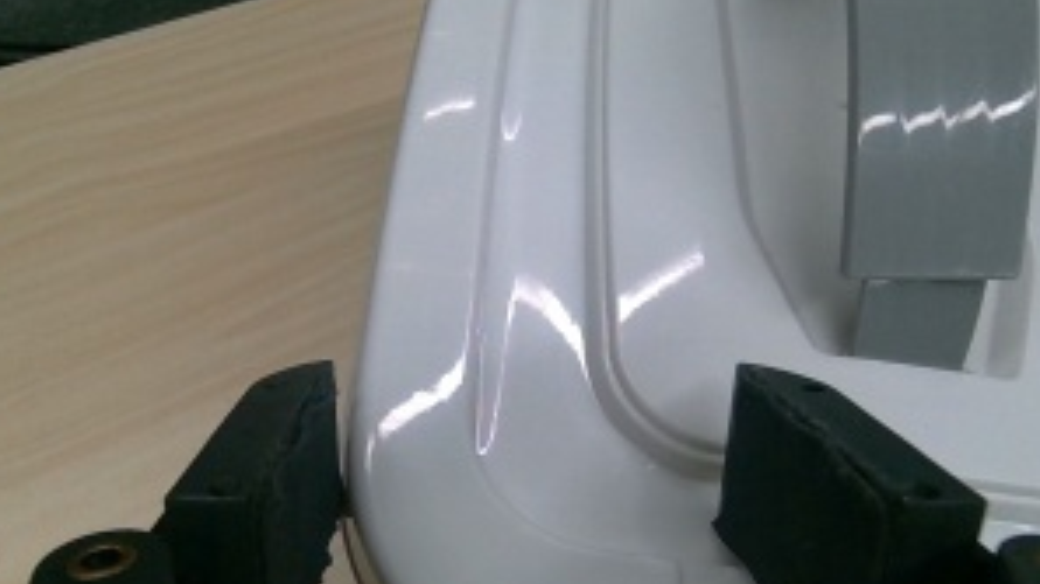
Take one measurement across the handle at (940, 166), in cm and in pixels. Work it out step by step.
True size ≈ 3.0 cm
Edges: (849, 166), (1031, 166)
Size in pixels = 1031 − 849 = 182 px
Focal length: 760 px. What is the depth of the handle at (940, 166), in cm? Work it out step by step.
Distance from the camera = focal length × true size / size in pixels = 760 × 3.0 / 182 = 12.5 cm
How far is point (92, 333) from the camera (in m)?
0.263
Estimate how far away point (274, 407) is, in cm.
8.7
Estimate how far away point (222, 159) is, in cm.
31.0
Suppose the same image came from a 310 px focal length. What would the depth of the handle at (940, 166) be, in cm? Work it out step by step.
Distance from the camera = focal length × true size / size in pixels = 310 × 3.0 / 182 = 5.1 cm
